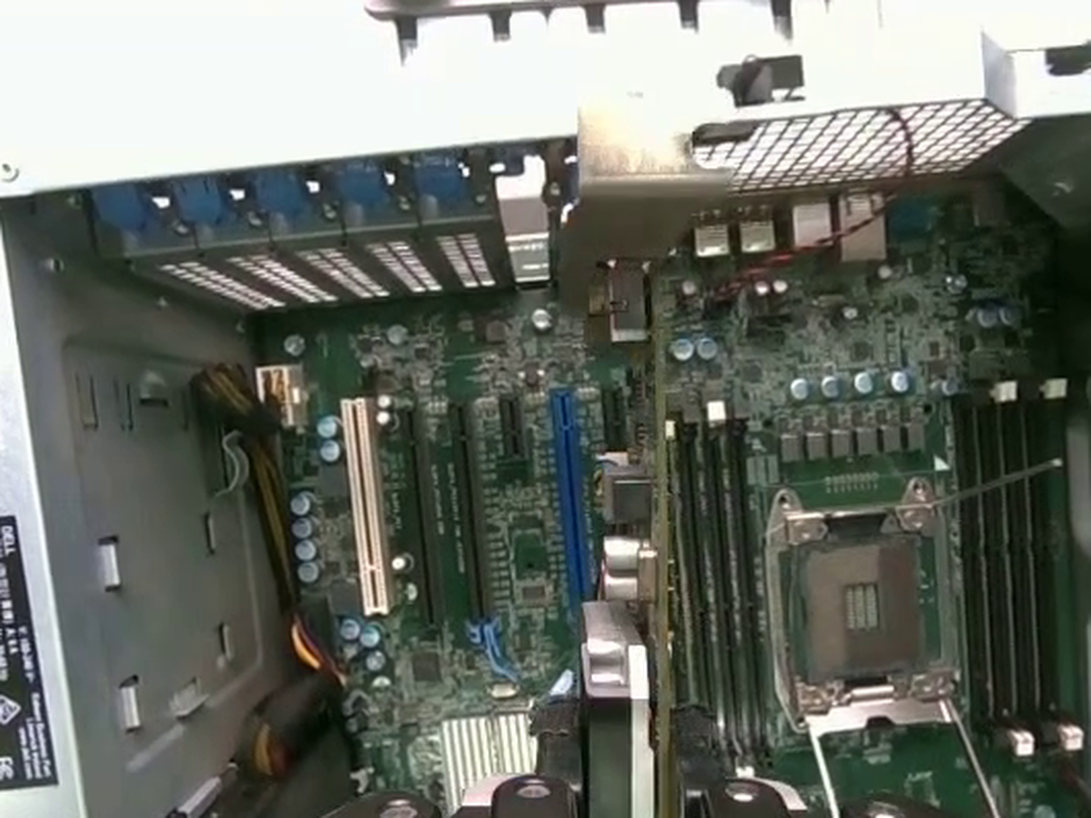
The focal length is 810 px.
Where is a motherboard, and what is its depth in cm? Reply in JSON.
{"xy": [857, 395], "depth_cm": 32.9}
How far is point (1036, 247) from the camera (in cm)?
32.8
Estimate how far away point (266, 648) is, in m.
0.31
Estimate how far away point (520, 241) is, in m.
0.25
